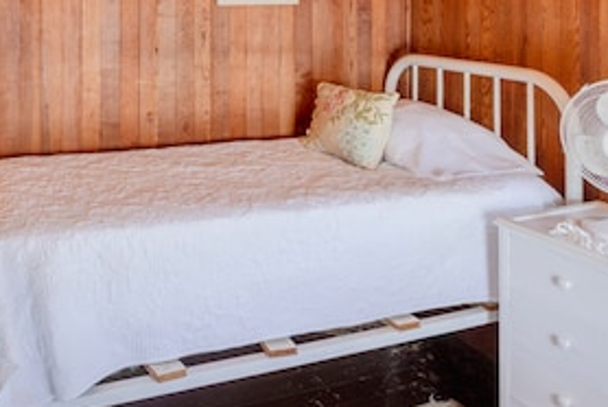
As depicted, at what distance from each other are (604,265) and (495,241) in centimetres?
51

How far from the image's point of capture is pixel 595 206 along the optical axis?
2.56 meters

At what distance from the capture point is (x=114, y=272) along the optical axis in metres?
1.87

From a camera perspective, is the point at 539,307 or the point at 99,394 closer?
the point at 99,394

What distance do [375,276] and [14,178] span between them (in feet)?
3.82

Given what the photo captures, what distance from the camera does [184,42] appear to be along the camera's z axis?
3.09m

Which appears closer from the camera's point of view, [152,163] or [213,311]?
[213,311]

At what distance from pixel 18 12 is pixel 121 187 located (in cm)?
96

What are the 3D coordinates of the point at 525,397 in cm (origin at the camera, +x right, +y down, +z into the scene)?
(61, 54, 231)

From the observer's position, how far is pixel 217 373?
206cm

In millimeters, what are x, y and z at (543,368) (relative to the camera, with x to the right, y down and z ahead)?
(642, 444, 2240)

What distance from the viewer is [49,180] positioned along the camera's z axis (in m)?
2.33

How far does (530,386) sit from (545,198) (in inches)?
25.9

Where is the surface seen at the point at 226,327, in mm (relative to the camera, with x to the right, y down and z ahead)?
(-214, 328, 2053)

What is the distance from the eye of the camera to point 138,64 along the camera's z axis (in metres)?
3.01

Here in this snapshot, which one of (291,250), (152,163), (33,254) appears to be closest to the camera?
(33,254)

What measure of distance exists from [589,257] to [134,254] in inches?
45.4

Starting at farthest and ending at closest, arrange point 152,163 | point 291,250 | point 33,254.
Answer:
point 152,163, point 291,250, point 33,254

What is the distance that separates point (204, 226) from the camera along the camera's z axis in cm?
201

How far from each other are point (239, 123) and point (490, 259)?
126 cm

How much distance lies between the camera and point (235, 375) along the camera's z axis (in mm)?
2093

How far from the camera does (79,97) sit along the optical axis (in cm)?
291

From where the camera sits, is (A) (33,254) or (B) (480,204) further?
(B) (480,204)
